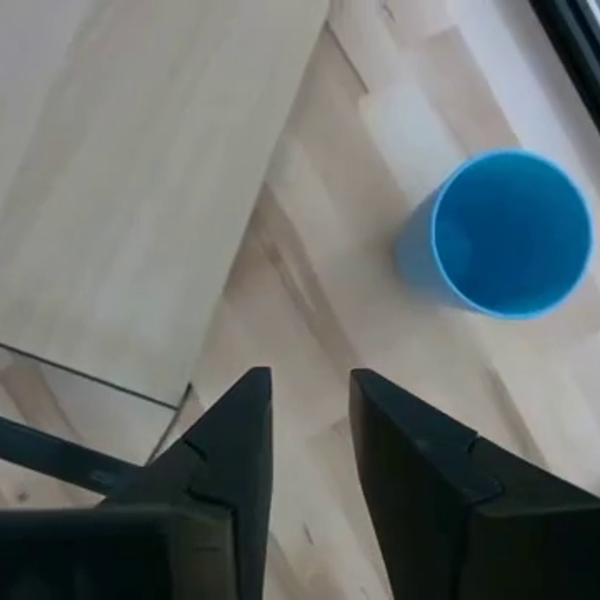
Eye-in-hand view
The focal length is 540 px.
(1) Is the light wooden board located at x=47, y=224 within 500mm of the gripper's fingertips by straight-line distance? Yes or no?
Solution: Yes.
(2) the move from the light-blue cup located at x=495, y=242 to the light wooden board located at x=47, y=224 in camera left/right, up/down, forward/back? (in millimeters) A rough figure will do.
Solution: 254mm to the left, 6mm up, 37mm back.
